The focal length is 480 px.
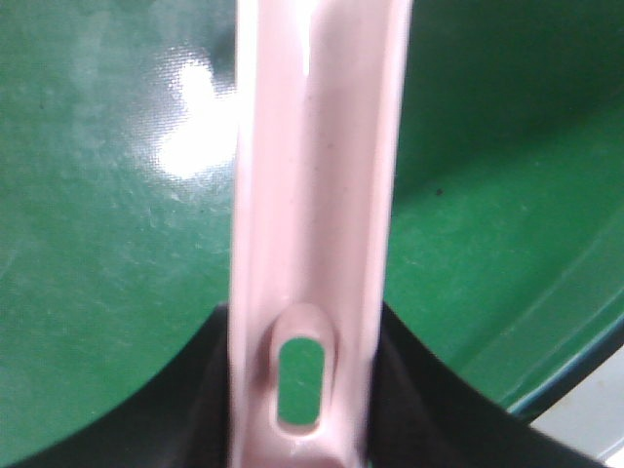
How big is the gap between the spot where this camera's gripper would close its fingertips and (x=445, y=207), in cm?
8.3

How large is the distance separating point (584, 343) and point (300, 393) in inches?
4.74

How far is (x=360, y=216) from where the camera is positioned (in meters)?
0.110

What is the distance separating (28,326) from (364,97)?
0.191 metres

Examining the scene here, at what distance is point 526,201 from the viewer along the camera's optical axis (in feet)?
0.566

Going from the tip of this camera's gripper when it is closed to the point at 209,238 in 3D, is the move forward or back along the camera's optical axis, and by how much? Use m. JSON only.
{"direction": "forward", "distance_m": 0.070}

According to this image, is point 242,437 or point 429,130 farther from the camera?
point 429,130

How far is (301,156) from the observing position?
0.363ft

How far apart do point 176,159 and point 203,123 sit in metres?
0.018

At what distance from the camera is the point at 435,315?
0.200 m

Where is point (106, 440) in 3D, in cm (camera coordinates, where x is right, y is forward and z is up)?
(-2.6, 6.5, -3.0)

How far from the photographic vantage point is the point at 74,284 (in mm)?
207

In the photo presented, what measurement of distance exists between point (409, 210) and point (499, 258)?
0.133 ft

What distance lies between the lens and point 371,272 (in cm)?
9.9

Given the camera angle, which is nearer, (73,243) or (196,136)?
(196,136)

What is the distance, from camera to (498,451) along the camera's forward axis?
0.063 meters

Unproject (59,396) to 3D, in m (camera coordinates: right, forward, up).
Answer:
(-0.119, 0.242, -0.091)

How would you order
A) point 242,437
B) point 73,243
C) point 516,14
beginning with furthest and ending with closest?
point 73,243, point 516,14, point 242,437

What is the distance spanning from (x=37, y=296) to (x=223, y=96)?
12.6 cm

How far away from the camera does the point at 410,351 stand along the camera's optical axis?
91 mm

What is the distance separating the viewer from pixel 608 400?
0.196 metres

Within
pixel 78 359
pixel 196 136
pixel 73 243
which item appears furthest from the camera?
pixel 78 359

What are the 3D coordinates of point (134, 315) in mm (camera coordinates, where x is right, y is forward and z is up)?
(-73, 213, -45)

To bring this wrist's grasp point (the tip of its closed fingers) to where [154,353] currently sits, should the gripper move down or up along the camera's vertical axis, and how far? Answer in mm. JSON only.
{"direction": "down", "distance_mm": 35}

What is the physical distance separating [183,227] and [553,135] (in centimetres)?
13.6

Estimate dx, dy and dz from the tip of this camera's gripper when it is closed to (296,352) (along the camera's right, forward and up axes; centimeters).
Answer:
(-0.2, 9.6, -3.3)
